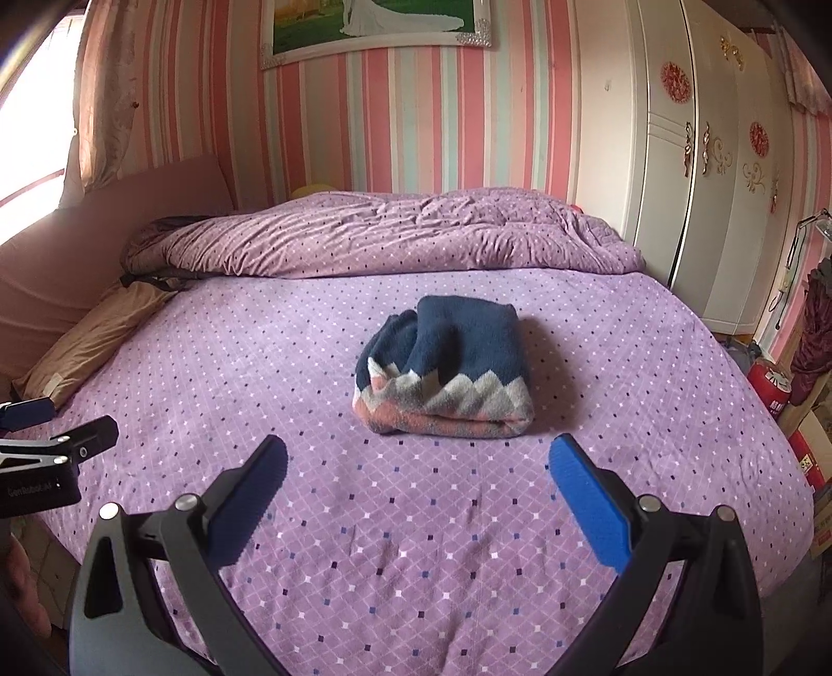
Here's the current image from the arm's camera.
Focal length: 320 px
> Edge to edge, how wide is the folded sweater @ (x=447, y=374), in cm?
27.1cm
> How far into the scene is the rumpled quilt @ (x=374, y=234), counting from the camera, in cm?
97.4cm
